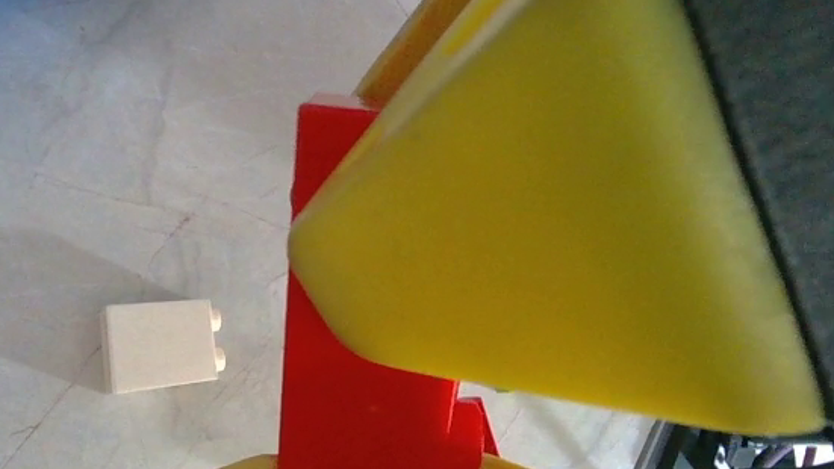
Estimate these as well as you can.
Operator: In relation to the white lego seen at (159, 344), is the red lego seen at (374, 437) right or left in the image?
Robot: right
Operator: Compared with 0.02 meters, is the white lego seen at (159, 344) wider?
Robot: yes
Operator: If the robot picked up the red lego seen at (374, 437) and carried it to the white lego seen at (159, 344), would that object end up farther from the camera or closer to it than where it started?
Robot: farther
